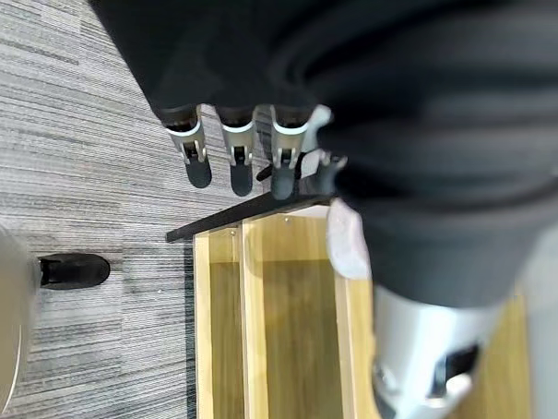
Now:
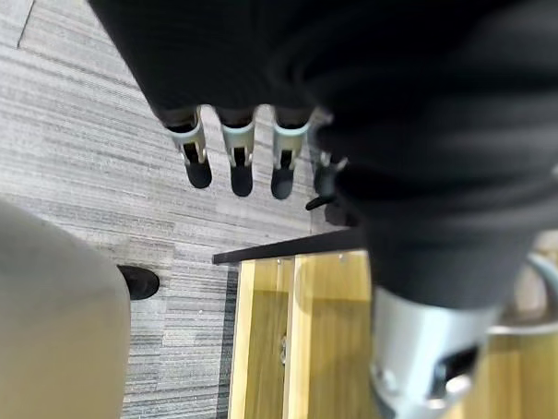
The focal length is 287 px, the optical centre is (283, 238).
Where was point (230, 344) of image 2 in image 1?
[193, 319]
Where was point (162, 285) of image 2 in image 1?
[114, 269]
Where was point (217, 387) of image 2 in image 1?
[184, 362]
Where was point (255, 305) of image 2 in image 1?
[213, 277]
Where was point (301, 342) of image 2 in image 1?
[255, 305]
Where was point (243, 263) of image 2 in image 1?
[196, 237]
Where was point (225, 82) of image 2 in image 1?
on the gripper
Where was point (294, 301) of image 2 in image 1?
[245, 266]
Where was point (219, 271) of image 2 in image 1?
[174, 249]
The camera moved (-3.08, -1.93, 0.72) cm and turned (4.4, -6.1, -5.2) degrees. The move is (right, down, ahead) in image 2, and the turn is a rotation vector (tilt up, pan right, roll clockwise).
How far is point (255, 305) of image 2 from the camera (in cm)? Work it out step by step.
In image 1: (213, 277)
Lens distortion: small
Corrected for the turn = (213, 277) rotated by (-4.4, 6.1, 5.2) degrees = (240, 294)
Shift in x = 240 - 255 = -15 px
Pixels from centre = 240 - 283 = -43 px
Depth = (focal length × move right - pixels from centre × move ahead) / shift = (287 × (-3.08) - (-43) × 0.72) / (-15) = (-883.96 - (-30.96)) / (-15) = -853 / (-15) = 56.9 cm
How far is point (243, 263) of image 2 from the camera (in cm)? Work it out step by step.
In image 1: (196, 237)
Lens distortion: small
Corrected for the turn = (196, 237) rotated by (-4.4, 6.1, 5.2) degrees = (228, 252)
Shift in x = 228 - 243 = -15 px
Pixels from centre = 228 - 283 = -55 px
Depth = (focal length × move right - pixels from centre × move ahead) / shift = (287 × (-3.08) - (-55) × 0.72) / (-15) = (-883.96 - (-39.6)) / (-15) = -844.36 / (-15) = 56.3 cm
